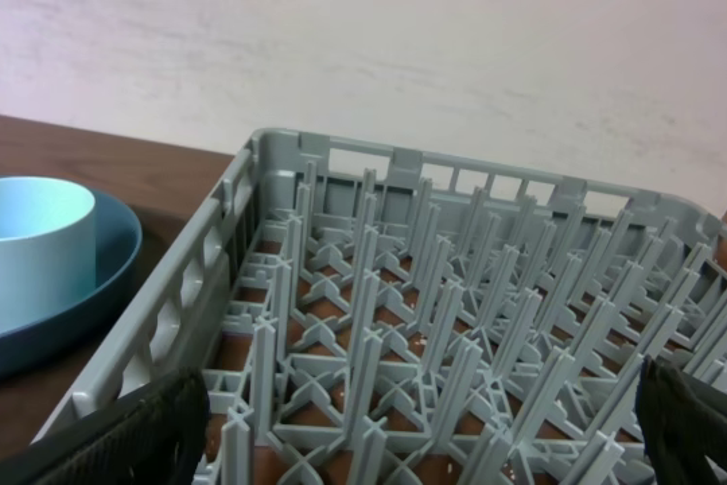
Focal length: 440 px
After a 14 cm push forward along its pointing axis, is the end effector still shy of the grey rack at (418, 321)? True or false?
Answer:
True
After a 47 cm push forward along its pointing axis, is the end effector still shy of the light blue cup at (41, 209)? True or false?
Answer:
False
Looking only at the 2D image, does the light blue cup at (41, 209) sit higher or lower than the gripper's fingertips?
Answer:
Higher
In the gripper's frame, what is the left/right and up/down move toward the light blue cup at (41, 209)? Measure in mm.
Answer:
246 to the left, 29 down
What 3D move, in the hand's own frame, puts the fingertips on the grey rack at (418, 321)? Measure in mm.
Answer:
3 to the right, 134 down, 222 forward
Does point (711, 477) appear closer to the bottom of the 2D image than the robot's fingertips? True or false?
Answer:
True
